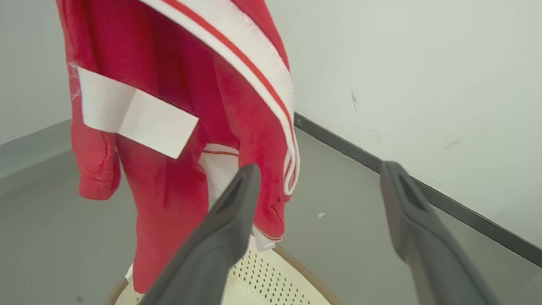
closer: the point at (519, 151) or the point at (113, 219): the point at (519, 151)
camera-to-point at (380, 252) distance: 629 mm
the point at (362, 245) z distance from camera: 639 mm
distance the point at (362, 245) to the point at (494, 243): 326 mm
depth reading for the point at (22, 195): 684 mm
